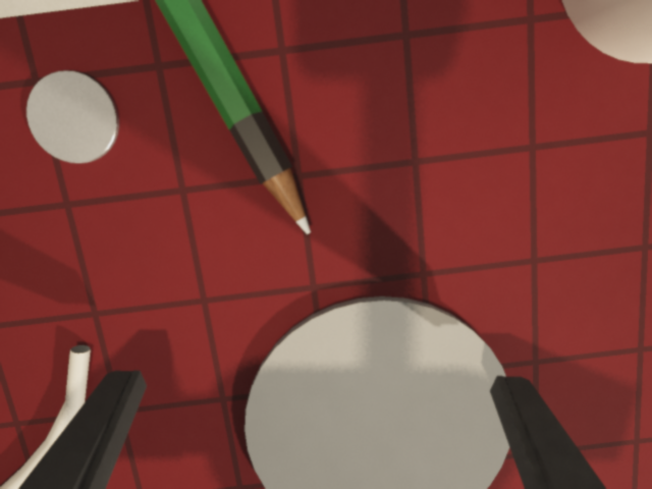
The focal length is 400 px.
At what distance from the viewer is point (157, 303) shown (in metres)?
0.13

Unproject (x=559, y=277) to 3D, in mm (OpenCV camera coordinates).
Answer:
(75, 11, 129)

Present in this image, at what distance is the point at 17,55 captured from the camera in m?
0.11

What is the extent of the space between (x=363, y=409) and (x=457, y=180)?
8.0cm

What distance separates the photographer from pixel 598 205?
12.4cm

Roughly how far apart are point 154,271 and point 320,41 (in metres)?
0.09

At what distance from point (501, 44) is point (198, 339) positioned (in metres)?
0.13

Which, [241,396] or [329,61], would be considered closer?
[329,61]

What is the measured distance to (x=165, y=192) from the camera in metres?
0.12

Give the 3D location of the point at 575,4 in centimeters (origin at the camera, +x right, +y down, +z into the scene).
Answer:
(6.7, -6.5, 10.8)

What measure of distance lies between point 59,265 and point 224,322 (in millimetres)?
54

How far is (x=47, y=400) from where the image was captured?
0.14m

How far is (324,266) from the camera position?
0.13 meters

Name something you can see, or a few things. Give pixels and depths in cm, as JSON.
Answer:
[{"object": "coaster", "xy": [377, 401], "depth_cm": 13.2}, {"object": "pencil", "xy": [233, 101], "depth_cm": 10.7}, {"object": "coin", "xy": [72, 116], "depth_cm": 11.5}]

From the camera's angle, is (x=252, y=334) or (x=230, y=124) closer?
(x=230, y=124)

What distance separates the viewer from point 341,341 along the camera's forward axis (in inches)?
5.04

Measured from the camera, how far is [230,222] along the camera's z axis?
124 millimetres
